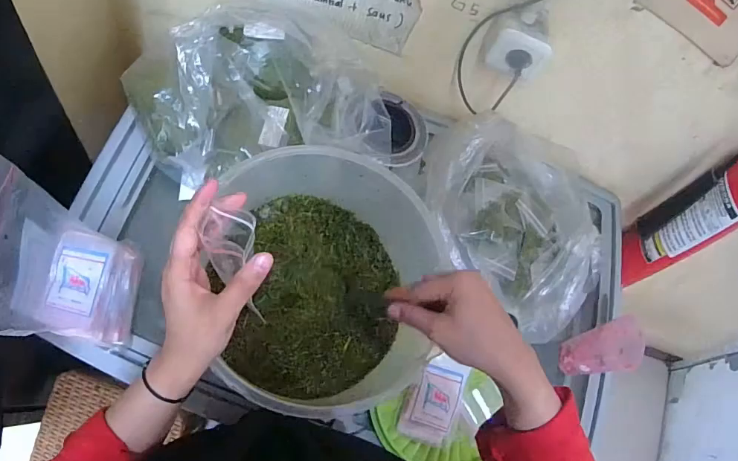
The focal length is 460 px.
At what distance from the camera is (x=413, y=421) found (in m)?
0.563

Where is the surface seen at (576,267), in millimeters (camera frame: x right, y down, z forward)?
(263, 50, 534)

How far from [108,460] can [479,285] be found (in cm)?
31.5

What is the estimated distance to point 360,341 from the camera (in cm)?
48.4

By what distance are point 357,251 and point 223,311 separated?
24.9 centimetres

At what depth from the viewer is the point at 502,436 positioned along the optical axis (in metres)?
0.360

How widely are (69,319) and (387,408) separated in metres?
0.403

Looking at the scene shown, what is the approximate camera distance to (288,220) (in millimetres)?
508

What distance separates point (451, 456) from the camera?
1.871 ft

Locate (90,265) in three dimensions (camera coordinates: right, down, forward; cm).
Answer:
(-31.8, 4.8, 46.3)

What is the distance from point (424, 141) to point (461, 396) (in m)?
0.343

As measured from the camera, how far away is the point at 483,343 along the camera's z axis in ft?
1.076

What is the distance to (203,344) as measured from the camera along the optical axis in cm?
29.4

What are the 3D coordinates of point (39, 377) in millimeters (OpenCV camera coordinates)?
(-584, 301, 663)

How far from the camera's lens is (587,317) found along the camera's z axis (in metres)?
0.763

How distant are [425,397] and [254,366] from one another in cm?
24.6

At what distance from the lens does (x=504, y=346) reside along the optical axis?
1.088ft
